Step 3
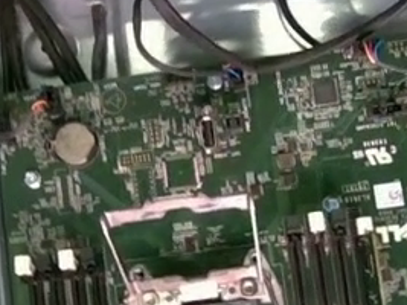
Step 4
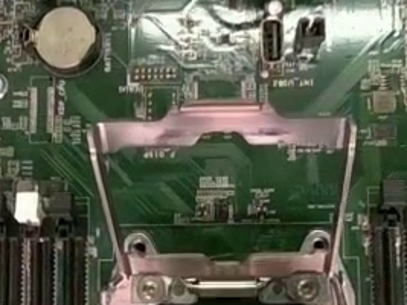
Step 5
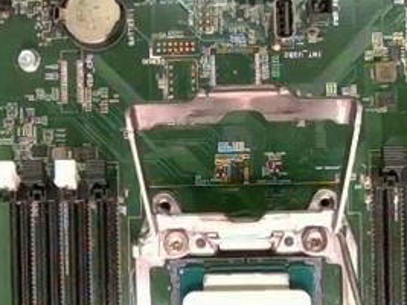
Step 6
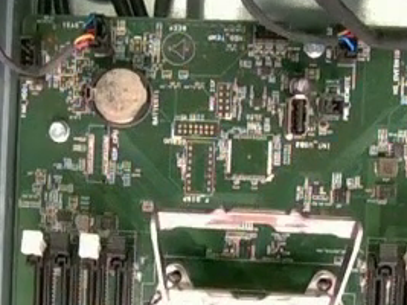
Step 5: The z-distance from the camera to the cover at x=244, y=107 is 21 cm.
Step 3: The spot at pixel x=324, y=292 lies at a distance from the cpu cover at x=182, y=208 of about 8 cm.
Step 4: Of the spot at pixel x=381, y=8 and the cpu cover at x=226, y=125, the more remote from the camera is the spot at pixel x=381, y=8.
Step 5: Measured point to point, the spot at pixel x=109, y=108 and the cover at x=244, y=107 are 5 cm apart.
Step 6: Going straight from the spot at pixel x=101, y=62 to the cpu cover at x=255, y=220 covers 8 cm.
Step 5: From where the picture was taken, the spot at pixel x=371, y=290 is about 20 cm away.
